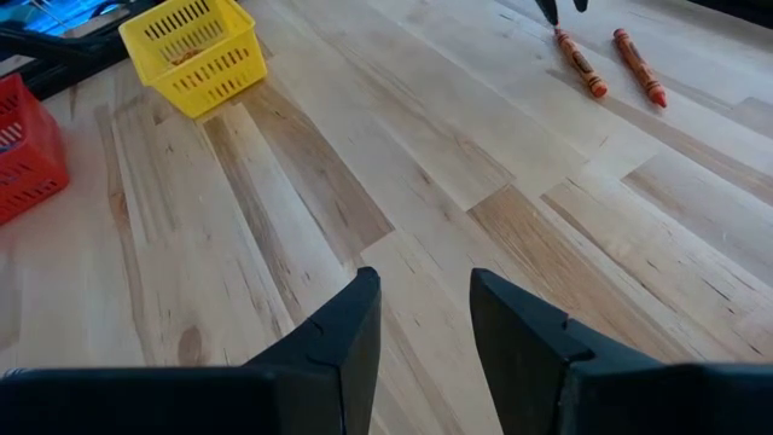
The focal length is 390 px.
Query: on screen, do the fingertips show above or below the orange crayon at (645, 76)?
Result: below
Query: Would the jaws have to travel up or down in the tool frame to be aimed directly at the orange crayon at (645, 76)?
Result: up
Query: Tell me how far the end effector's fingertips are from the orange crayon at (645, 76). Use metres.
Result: approximately 0.279 metres
